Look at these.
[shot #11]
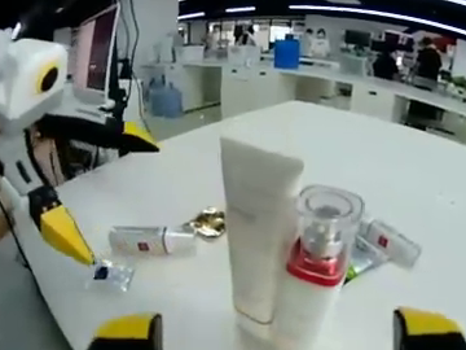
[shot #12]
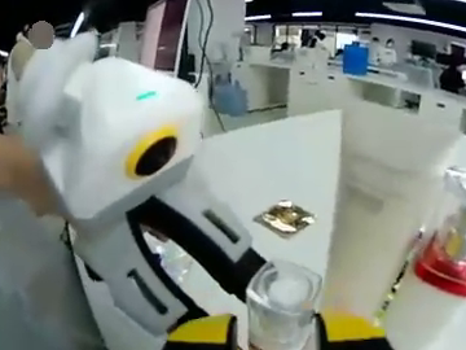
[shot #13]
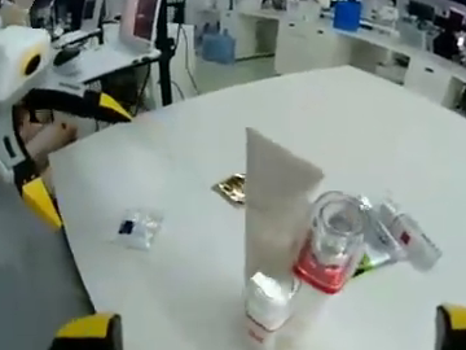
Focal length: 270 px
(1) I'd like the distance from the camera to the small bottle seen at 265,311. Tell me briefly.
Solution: 160 mm.
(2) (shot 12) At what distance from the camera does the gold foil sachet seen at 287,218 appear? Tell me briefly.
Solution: Approximately 350 mm.
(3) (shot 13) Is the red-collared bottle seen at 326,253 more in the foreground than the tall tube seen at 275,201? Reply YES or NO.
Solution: YES
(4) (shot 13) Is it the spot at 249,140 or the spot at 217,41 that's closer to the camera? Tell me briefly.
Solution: That's the spot at 249,140.
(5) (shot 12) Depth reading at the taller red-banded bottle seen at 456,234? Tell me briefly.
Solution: Approximately 86 mm.
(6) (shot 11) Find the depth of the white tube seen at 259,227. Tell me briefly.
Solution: Around 172 mm.
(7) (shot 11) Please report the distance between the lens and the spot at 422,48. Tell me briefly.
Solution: It's about 2943 mm away.
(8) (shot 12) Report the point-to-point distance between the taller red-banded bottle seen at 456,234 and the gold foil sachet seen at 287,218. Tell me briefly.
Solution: approx 266 mm
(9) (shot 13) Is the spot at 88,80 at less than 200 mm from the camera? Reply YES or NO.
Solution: NO
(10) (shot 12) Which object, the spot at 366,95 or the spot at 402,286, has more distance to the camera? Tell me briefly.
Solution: The spot at 366,95 lies farther out.
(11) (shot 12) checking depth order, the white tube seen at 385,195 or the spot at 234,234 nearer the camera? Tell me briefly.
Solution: The white tube seen at 385,195 sits closer.
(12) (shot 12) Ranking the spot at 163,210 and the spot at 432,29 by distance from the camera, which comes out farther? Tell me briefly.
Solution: The spot at 432,29 lies farther out.
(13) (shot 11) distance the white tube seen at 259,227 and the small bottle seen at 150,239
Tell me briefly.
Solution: Around 207 mm.
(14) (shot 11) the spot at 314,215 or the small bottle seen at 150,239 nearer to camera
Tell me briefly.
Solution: The spot at 314,215 is closer to the camera.
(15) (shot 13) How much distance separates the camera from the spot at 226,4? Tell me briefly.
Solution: I'd estimate 3386 mm.
